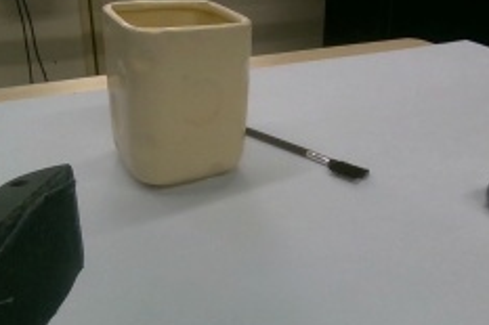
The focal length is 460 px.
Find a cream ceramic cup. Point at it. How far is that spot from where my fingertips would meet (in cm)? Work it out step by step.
Where the fingertips would meet: pixel (289, 181), depth ~ 11.4 cm
Cream ceramic cup: pixel (177, 40), depth ~ 26.0 cm
Ahead = object depth - fingertip depth = 26.0 - 11.4 = 14.6 cm
Right of the fingertips ~ -5.1 cm
Down from the fingertips ~ -7.1 cm
Straight-line distance = sqrt(ahead**2 + right**2 + down**2) = sqrt(14.6**2 + (-5.1)**2 + (-7.1)**2) = 17.0 cm
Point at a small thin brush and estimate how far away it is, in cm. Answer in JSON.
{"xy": [343, 168], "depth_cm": 34.0}
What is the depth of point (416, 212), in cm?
30.3
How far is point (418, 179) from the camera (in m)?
0.341
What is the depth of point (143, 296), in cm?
22.5
